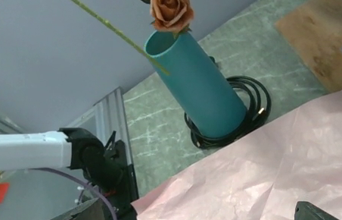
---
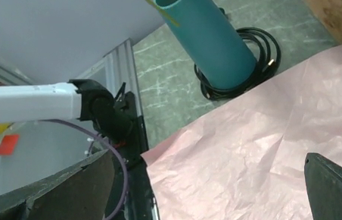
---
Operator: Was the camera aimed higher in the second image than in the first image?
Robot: no
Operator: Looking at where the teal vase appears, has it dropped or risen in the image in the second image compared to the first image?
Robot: risen
